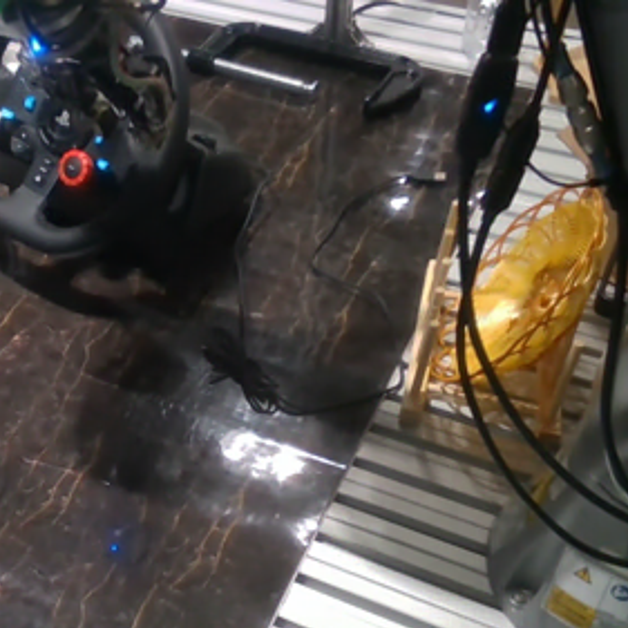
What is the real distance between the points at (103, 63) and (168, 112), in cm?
7.0
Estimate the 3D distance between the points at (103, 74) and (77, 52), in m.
0.048
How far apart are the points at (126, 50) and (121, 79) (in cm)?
2.2
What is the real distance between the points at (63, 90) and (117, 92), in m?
0.077
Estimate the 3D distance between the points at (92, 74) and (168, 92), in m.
0.062
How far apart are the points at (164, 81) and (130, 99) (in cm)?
4.2
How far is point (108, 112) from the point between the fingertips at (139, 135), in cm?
3.4
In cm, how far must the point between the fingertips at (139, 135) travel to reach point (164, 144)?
3.6
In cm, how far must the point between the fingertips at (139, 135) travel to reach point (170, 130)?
4.3
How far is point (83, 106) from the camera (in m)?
0.885
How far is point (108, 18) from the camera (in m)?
0.772
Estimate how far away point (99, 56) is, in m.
0.782
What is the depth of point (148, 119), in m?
0.850
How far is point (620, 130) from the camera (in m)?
0.498
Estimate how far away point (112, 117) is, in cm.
91.7
